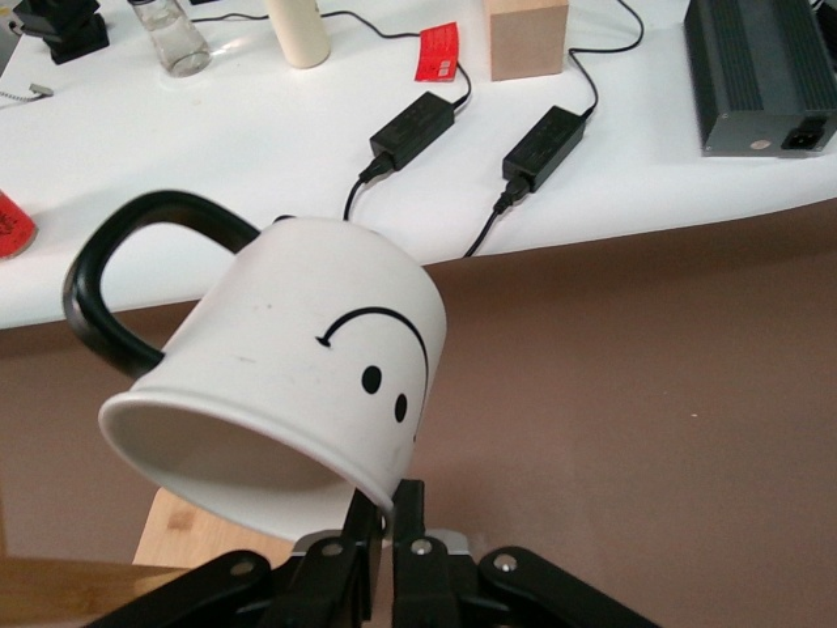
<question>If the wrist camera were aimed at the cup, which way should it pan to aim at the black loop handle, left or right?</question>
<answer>left</answer>
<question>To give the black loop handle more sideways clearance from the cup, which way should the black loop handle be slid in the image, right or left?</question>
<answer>left</answer>
